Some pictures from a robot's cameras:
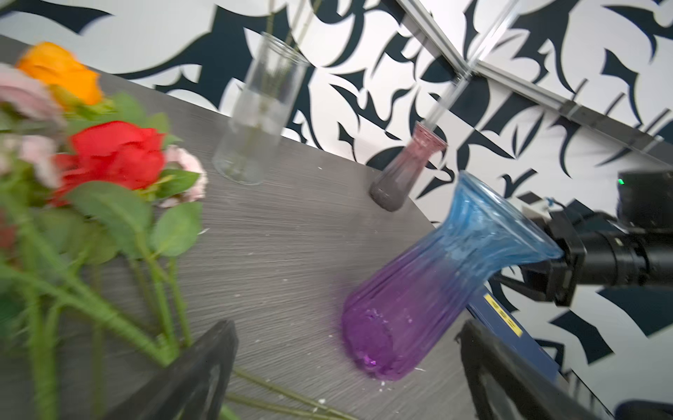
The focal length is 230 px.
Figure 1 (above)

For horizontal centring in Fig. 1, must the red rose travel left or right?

Right.

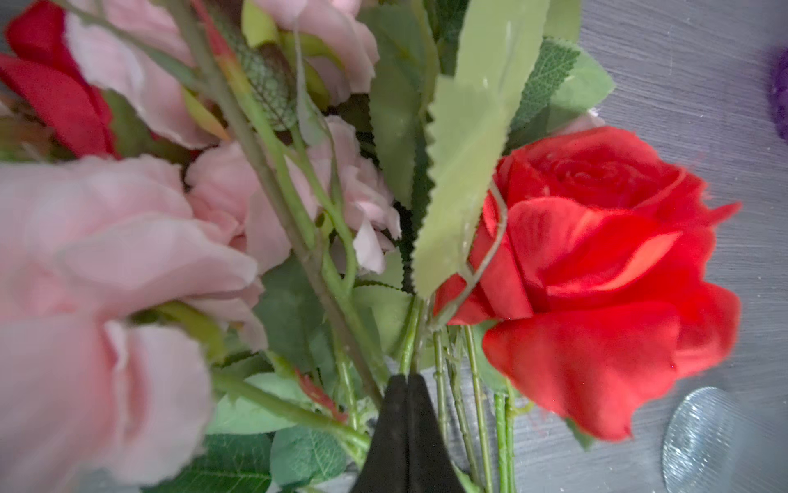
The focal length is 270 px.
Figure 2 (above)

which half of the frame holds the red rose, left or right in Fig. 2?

Right.

